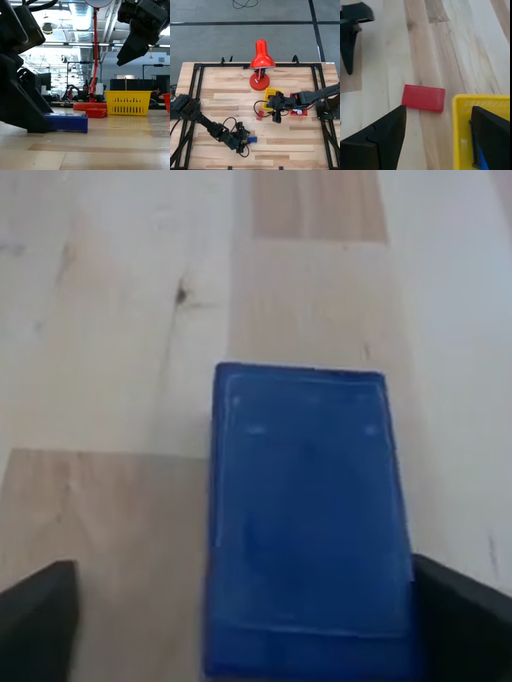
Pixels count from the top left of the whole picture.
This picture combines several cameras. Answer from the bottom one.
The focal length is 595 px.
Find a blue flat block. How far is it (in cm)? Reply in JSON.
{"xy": [307, 516], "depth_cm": 9.3}
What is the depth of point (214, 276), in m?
0.144
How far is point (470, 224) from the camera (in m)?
0.154
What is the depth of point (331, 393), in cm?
10.6
